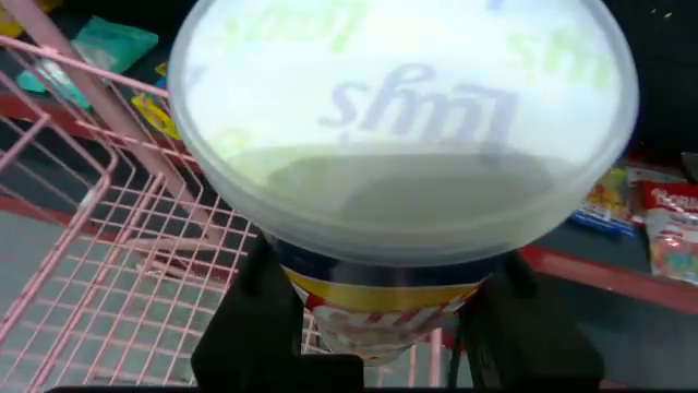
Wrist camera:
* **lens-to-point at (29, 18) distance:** 27.8 cm
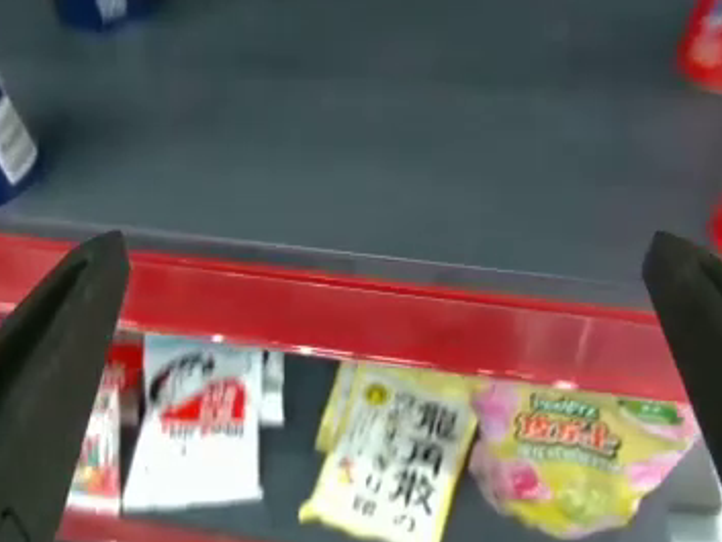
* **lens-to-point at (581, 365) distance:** 27.9 cm
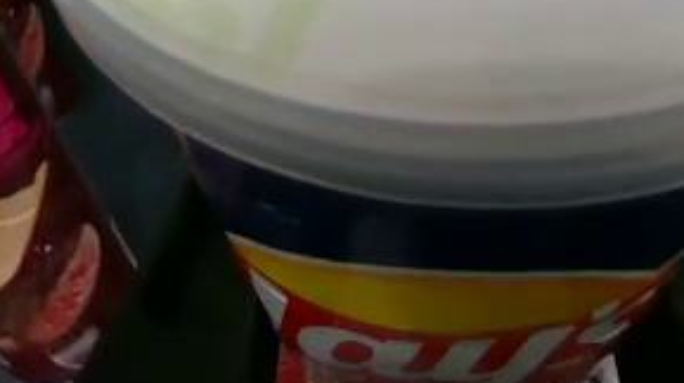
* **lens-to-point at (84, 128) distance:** 41.5 cm
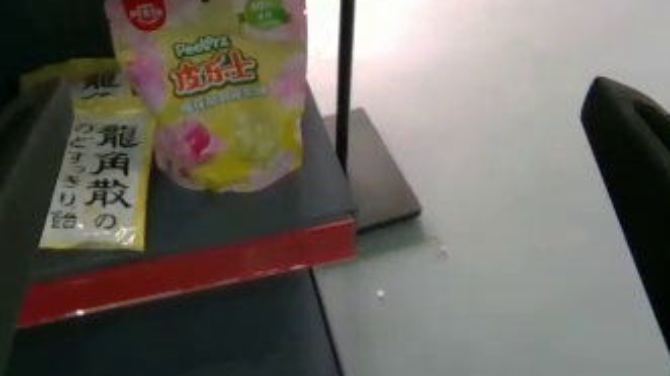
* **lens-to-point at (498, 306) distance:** 120.1 cm
